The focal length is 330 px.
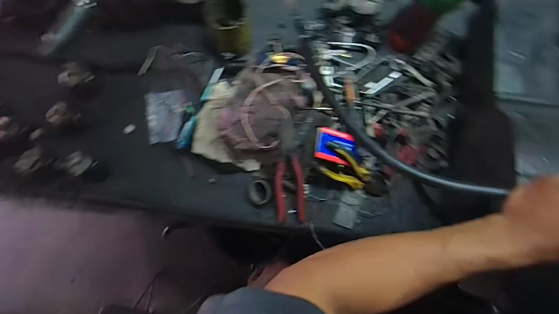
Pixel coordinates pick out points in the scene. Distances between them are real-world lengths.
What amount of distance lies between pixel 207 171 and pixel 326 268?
1.268ft

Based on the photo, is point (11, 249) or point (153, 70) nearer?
point (153, 70)

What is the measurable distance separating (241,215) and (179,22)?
427mm

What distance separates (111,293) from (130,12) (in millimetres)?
1129

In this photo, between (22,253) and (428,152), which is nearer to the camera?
(428,152)

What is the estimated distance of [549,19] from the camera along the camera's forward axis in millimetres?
539

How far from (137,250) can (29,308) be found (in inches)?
20.51

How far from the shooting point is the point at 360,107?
0.635 m

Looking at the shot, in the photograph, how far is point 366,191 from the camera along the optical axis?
2.132ft

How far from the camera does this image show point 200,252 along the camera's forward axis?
1.450 metres

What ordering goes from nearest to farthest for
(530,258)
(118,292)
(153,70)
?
(530,258)
(153,70)
(118,292)

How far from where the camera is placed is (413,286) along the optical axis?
0.340 metres

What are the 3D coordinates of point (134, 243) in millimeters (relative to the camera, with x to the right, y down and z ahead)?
(-604, 362, 1373)

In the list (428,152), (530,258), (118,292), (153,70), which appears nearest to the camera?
(530,258)

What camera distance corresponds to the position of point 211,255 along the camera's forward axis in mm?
1452

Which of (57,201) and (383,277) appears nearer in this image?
(383,277)

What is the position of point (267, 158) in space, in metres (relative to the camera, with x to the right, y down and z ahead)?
(-0.023, 0.003, 0.632)

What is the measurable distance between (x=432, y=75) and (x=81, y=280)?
4.900 feet

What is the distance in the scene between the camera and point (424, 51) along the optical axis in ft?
2.255

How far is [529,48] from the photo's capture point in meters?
0.549

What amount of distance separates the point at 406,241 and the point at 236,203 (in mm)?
381

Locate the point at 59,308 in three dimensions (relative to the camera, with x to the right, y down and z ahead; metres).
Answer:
(-0.919, 0.633, 1.369)

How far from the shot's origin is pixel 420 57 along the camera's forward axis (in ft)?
2.256
